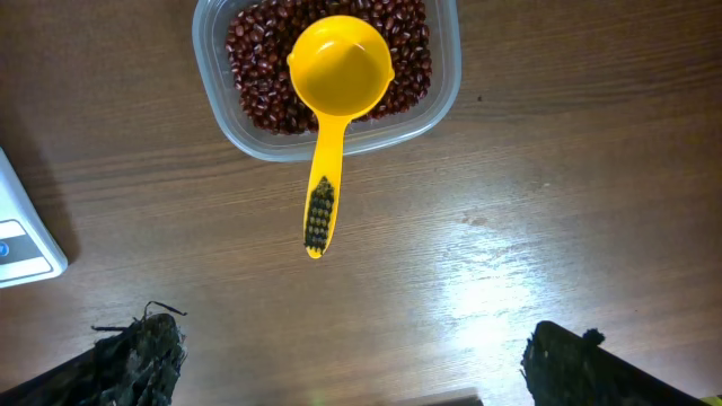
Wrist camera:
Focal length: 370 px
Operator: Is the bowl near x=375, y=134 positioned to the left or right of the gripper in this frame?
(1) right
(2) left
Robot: 1
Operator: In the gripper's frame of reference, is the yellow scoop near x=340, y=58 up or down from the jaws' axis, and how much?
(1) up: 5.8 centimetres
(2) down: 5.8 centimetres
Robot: 1
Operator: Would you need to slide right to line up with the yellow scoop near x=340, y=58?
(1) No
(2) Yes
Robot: 1
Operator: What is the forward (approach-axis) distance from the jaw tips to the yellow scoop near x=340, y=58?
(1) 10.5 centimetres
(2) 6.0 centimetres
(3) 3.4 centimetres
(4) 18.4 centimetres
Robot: 4
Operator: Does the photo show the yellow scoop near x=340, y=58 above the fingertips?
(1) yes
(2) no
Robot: 1
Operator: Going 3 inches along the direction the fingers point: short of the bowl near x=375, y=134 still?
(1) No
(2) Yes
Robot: 2
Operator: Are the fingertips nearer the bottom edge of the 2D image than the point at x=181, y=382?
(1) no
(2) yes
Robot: 1
